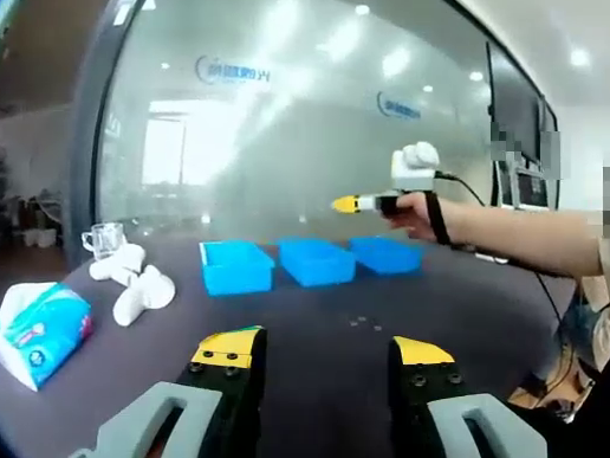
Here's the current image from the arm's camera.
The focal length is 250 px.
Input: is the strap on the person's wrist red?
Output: no, it's black
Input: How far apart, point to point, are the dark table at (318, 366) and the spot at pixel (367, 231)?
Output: 28.8 inches
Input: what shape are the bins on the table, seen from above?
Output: roughly rectangular
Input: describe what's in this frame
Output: A gripper with yellow-tipped jaws faces a dark table holding three blue bins, white plastic-looking parts, a clear mug and a blue and white soft pack, while someone's arm reaches in from the right holding a yellow-tipped device.
